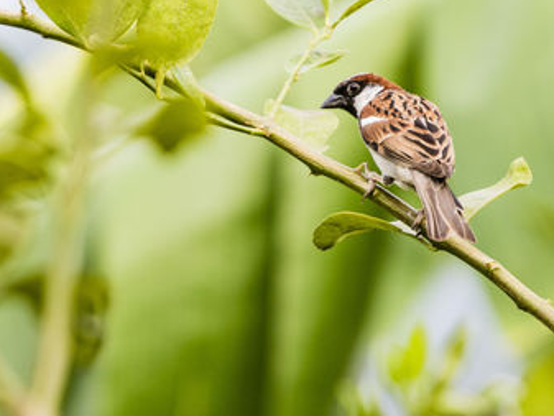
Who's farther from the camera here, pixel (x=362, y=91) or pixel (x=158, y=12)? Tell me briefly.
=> Pixel (x=362, y=91) is farther.
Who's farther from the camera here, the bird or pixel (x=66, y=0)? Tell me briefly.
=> The bird is farther.
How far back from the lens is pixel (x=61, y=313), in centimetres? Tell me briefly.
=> It's about 111.1 cm away.
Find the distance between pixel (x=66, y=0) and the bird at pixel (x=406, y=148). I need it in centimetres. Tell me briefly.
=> About 32.4 cm.
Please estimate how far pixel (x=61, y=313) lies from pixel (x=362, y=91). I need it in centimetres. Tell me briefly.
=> Close to 30.2 cm.
